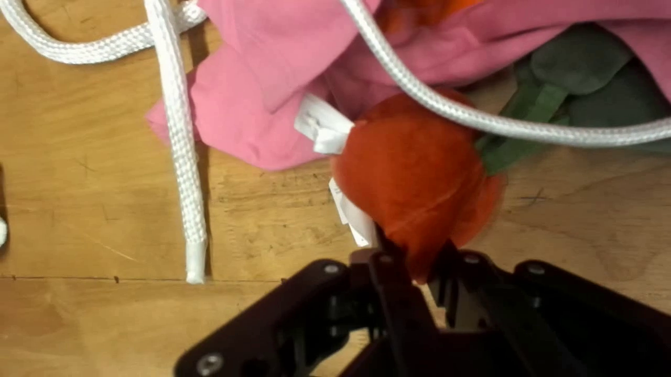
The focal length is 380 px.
Between pixel (401, 283) and pixel (122, 126), the more distant from the lens is pixel (122, 126).
Pixel (19, 198) sits 0.334 meters from the camera.
When pixel (35, 244) and pixel (332, 83) are compared by distance to the camera, the closer is pixel (332, 83).
The camera sees pixel (331, 316) at a depth of 0.119 meters.
